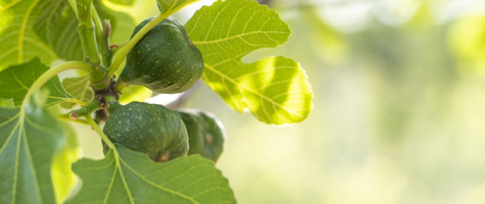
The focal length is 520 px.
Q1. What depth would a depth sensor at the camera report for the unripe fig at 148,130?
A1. 11.0 inches

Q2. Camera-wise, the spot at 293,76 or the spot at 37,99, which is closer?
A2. The spot at 37,99

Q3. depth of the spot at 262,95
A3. 15.1 inches

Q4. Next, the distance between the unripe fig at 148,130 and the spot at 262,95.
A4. 4.9 inches

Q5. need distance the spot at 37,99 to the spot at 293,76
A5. 7.1 inches

